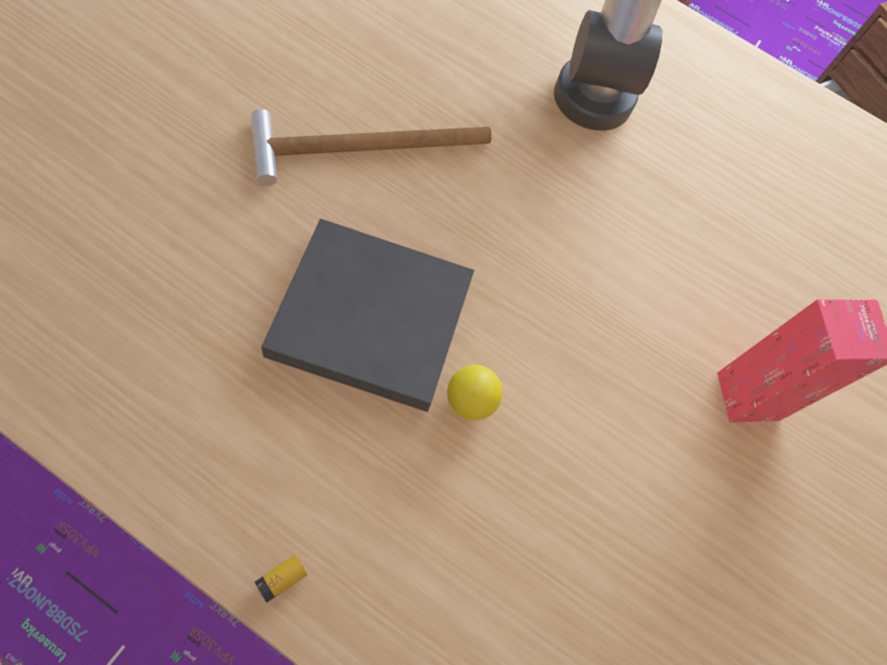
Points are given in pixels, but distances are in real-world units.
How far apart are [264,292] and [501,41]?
0.577 metres

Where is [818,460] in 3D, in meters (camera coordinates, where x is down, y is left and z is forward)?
(0.165, -0.483, 0.920)

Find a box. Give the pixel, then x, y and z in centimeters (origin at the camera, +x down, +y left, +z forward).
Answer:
[806,360], at (3.1, -39.3, 77.3)

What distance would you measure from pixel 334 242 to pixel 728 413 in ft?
1.818

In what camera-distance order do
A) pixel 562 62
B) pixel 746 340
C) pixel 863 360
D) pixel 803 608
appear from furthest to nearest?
pixel 562 62, pixel 746 340, pixel 803 608, pixel 863 360

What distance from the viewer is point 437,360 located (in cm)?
86.5

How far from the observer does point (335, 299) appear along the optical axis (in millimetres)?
879

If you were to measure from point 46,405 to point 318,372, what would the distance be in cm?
30.6

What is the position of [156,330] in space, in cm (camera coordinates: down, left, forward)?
(-0.3, 34.9, 86.6)

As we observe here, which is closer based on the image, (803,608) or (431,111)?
(803,608)

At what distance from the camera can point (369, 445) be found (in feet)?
2.772

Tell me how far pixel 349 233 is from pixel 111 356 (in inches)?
12.74

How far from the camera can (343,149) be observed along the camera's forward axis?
39.23 inches

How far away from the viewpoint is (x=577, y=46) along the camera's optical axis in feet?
3.433

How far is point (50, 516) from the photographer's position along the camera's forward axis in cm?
140.5

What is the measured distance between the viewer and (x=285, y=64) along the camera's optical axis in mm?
1064

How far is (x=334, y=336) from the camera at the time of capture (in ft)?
2.818

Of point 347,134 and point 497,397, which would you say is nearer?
point 497,397
